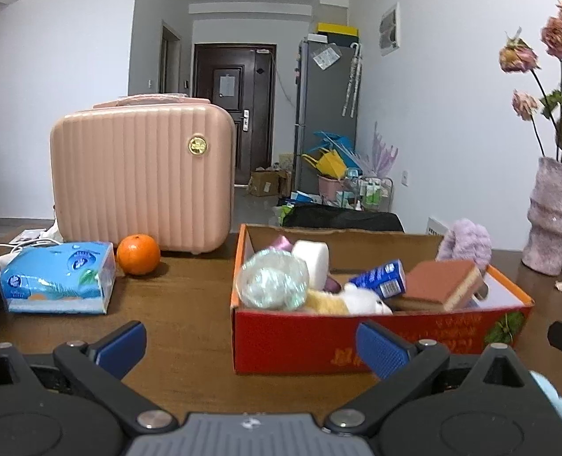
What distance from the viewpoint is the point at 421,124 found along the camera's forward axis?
163.2 centimetres

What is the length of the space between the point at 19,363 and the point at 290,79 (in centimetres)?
478.0

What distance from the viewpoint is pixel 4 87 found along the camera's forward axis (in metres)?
2.102

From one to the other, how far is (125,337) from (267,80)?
4752mm

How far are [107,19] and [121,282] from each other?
2732 millimetres

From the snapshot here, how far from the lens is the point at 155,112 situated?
42.6cm

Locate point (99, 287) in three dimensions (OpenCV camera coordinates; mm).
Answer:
(-197, 63, 317)

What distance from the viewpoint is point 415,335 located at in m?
0.266

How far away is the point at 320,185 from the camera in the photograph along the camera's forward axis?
112.67 inches

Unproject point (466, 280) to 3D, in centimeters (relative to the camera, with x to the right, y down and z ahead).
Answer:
(19.7, 5.3, 30.7)

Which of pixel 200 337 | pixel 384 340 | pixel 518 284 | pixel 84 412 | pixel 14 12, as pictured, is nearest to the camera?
pixel 84 412

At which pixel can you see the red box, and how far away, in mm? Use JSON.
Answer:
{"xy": [299, 347], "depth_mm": 260}

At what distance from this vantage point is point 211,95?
4.367 meters

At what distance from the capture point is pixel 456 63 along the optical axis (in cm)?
121.5

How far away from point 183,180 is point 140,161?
70 millimetres

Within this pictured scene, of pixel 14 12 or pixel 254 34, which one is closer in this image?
pixel 14 12

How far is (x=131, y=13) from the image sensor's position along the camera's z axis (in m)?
2.067

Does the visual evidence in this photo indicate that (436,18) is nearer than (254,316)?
No
